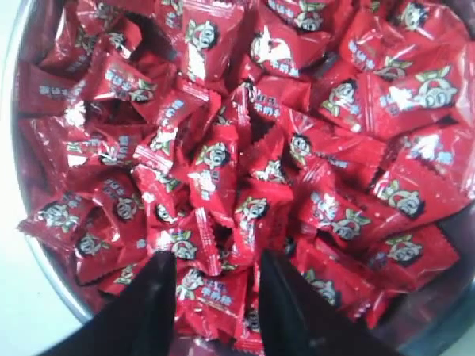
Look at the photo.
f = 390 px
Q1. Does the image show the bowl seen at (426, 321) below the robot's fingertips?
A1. Yes

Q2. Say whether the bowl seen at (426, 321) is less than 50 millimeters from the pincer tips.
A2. No

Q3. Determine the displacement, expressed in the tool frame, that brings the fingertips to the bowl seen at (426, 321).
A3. Right 73 millimeters, down 26 millimeters and forward 10 millimeters

